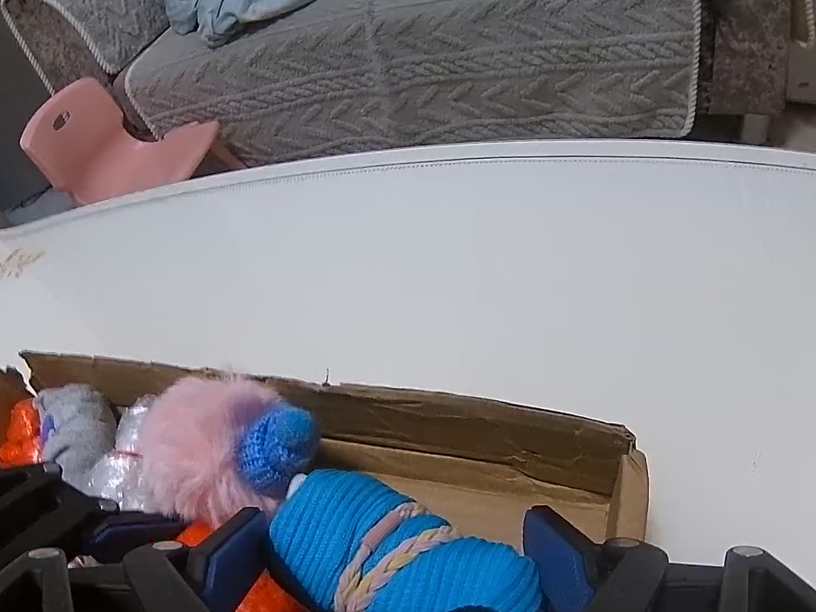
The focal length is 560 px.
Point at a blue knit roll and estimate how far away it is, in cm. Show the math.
Pixel: (279, 446)
Edge pixels: (249, 484), (305, 411)
Size in pixels = √((305 − 249)² + (484 − 411)²) = 92 px
Real size ≈ 3.1 cm
Distance from the camera = focal length × real size / size in pixels = 560 × 3.1 / 92 = 18.9 cm
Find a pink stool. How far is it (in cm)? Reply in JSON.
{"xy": [77, 137], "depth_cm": 93.7}
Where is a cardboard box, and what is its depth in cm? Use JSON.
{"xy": [477, 460], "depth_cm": 19.4}
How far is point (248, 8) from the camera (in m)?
0.858
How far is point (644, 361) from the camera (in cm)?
21.3
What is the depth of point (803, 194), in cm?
23.3
